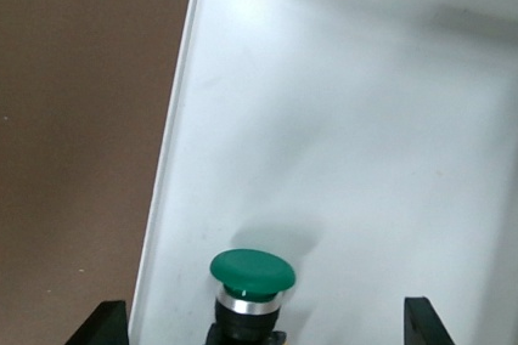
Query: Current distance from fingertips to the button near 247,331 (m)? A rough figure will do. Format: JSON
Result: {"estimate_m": 0.05}
